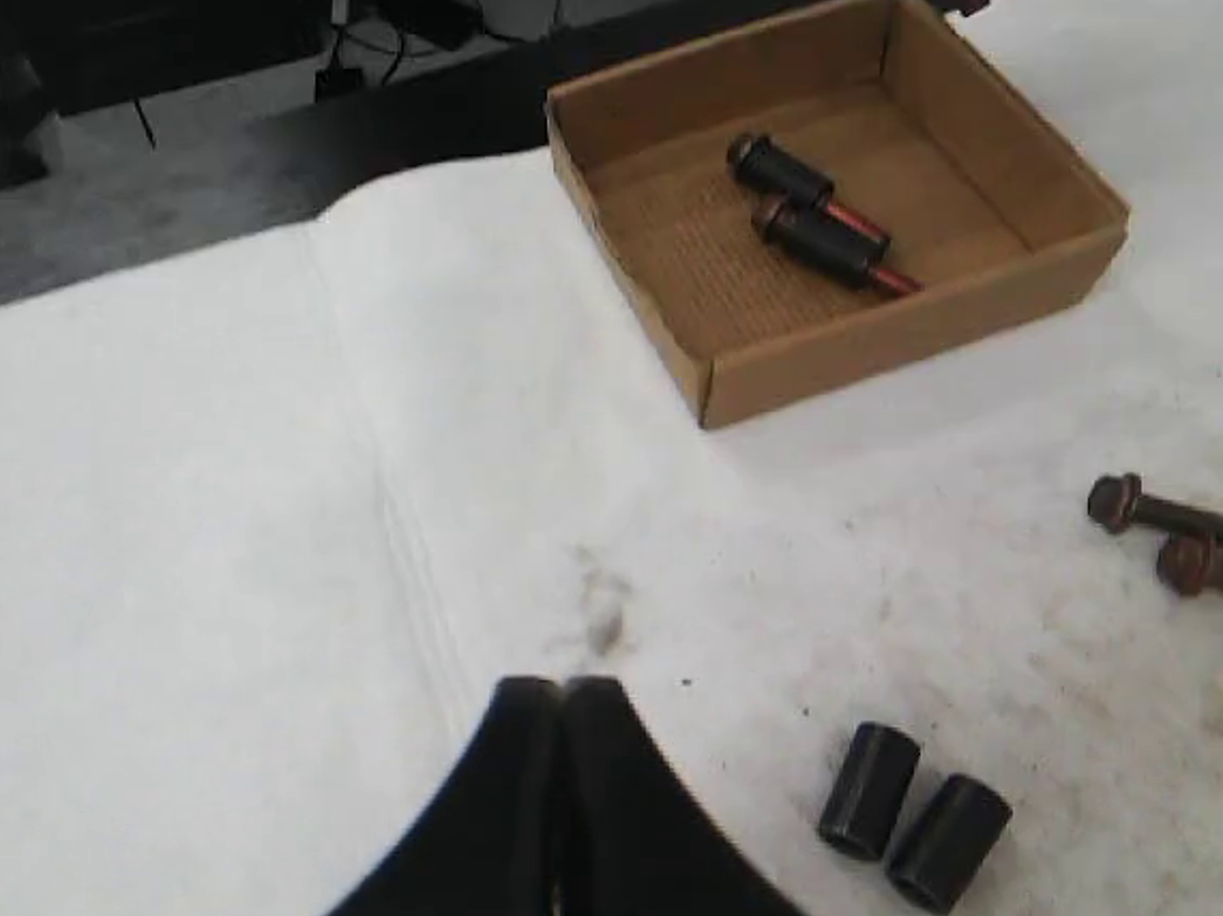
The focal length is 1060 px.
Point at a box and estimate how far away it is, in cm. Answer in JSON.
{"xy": [859, 337], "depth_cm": 35.0}
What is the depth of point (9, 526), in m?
0.371
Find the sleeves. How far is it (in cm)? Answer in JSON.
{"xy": [951, 844], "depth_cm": 27.7}
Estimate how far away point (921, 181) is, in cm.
42.7
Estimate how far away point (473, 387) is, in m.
0.389
